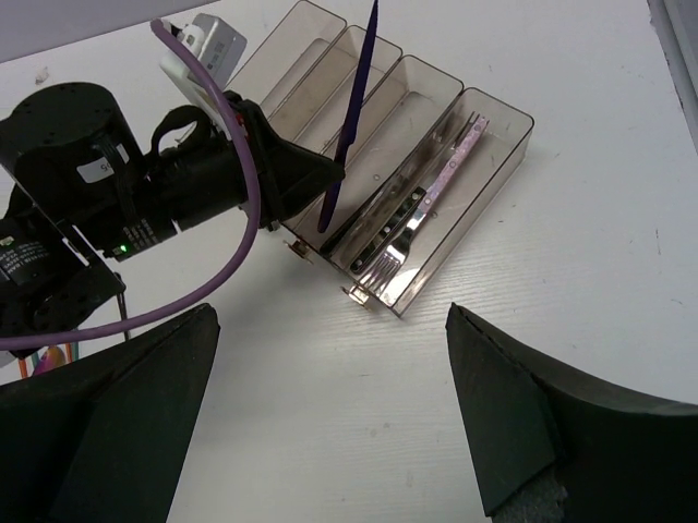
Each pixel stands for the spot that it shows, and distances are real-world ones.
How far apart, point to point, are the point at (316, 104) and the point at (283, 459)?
~403 mm

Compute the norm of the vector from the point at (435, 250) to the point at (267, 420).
~250 mm

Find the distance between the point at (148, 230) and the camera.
~303 mm

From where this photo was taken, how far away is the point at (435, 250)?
~440 mm

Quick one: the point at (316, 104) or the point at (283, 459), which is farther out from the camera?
the point at (316, 104)

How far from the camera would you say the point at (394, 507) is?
~399 mm

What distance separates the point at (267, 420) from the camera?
~448 mm

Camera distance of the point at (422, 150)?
~442 mm

